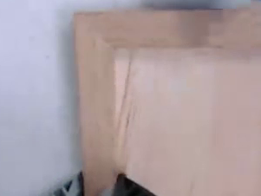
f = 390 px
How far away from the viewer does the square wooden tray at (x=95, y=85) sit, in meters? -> approx. 0.109 m
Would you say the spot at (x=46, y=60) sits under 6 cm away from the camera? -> no
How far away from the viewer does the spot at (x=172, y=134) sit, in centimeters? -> approx. 11.6 cm
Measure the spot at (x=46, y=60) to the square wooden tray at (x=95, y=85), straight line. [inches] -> approx. 0.7 in
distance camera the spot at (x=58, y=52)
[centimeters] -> approx. 11.3 cm
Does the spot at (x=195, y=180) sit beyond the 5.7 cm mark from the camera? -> yes
